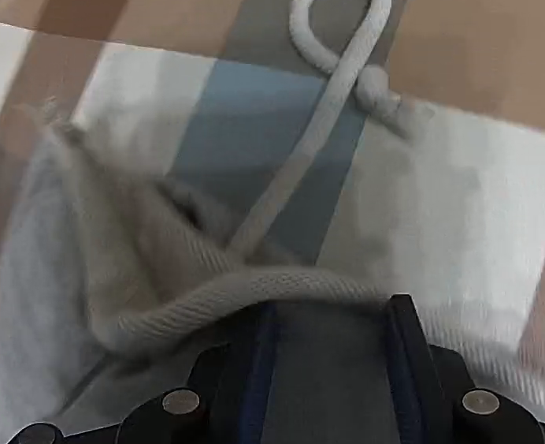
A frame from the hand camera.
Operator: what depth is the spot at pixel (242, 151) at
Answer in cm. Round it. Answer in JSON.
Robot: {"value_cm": 15}
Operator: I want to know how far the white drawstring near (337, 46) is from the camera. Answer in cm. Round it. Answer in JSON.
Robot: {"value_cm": 15}
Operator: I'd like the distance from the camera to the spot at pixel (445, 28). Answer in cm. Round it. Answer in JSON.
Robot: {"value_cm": 13}
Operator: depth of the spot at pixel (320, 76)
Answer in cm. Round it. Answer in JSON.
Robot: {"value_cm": 15}
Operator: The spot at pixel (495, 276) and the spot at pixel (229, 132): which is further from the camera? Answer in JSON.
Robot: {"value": "spot at pixel (229, 132)"}
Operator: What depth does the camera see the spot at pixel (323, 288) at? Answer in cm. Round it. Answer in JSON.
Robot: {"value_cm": 12}
